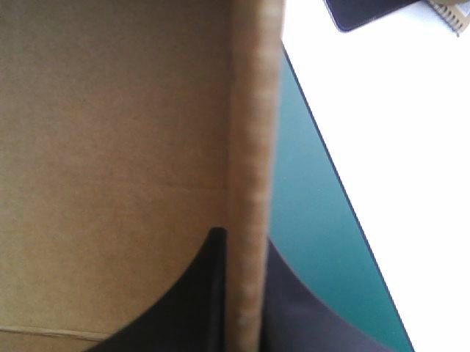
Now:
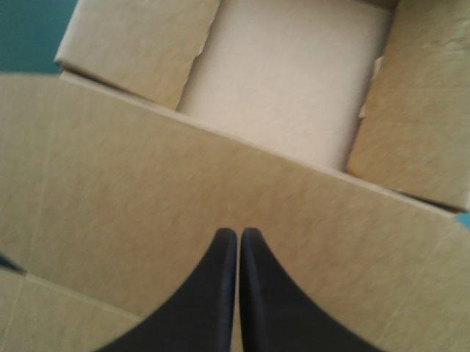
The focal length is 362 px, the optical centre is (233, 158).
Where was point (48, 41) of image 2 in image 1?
out of view
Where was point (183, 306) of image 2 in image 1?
on the gripper
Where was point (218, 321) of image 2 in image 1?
on the gripper
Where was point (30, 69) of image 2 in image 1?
out of view
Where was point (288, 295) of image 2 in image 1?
on the gripper
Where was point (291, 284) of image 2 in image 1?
on the gripper
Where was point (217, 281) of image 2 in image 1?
on the gripper
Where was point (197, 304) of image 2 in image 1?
on the gripper
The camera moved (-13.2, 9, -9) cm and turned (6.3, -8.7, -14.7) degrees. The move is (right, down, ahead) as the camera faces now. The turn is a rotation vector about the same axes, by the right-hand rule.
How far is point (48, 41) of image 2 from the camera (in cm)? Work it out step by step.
Match in image 1: out of view, so can't triangulate
Depth by eye ≈ 35.8 cm
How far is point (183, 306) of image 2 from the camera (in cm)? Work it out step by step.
Match in image 1: it moves with the camera, so can't triangulate
Depth by eye ≈ 7.4 cm
